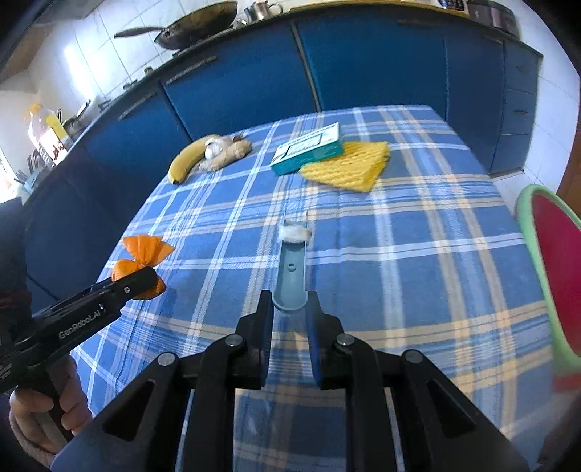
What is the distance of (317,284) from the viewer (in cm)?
16.2

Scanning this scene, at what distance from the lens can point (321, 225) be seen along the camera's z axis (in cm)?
19.7

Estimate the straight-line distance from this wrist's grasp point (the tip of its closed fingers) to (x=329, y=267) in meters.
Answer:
0.052

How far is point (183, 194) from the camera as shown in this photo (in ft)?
1.077

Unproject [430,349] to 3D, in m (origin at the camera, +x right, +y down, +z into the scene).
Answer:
(0.088, 0.068, 0.107)

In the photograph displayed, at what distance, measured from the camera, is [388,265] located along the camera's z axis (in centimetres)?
15.3

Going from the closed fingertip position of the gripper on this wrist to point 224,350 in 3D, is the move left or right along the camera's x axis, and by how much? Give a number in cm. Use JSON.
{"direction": "left", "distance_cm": 2.4}

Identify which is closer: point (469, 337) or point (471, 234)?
point (469, 337)

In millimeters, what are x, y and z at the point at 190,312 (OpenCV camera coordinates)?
(-88, 65, 179)

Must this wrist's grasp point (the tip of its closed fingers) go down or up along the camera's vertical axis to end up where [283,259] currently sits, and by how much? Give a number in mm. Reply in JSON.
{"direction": "up", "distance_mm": 25}

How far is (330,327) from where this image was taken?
0.086 meters

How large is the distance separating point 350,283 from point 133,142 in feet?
2.411

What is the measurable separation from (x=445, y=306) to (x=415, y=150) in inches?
7.63

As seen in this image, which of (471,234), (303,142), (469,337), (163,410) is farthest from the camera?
(303,142)

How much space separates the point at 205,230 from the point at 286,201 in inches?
3.93

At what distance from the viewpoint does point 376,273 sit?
0.153 m

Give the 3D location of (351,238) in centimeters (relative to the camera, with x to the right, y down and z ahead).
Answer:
(5.1, -0.2, 17.9)

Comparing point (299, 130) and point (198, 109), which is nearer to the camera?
point (299, 130)

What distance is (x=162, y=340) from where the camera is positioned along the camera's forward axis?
0.166 m

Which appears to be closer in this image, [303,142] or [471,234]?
[471,234]

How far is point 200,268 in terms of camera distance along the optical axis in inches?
8.25

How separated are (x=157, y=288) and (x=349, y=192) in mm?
204

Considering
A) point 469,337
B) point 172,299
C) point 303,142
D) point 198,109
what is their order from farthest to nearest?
point 198,109
point 303,142
point 172,299
point 469,337

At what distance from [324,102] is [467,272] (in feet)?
1.897

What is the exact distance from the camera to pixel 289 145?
269 millimetres

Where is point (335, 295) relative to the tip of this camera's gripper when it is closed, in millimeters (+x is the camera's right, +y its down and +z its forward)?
(32, 2, 23)

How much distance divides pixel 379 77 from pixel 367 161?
498mm
